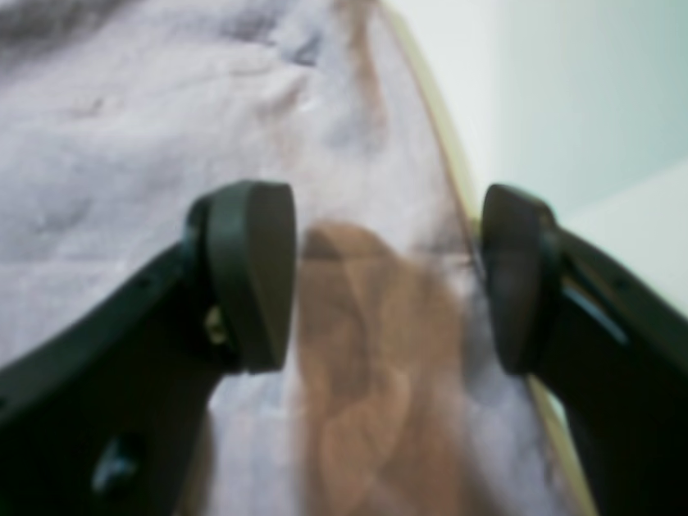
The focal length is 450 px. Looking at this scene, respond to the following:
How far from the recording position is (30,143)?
13.6 centimetres

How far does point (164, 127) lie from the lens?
128mm

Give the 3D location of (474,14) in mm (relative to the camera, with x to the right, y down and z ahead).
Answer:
(37, -69, 123)

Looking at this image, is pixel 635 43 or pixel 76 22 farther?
pixel 76 22

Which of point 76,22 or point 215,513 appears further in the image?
point 76,22

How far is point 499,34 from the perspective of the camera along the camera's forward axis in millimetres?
120

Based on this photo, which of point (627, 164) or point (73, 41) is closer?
point (627, 164)

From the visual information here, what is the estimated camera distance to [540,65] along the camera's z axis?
0.116 meters

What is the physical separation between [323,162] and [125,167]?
0.179 feet

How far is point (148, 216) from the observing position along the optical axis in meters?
0.126

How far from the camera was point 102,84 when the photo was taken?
0.137 metres

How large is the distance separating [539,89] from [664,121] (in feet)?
0.106

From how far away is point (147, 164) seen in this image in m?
0.127

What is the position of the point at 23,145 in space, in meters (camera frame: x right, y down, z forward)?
(-0.091, -0.032, 0.136)

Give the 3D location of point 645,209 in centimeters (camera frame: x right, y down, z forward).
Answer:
(7.4, -1.2, 10.3)

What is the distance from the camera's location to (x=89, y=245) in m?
0.128

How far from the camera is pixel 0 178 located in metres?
0.135

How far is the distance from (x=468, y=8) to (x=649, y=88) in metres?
0.054

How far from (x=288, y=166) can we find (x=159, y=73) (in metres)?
0.050

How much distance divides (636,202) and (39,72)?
6.73 inches
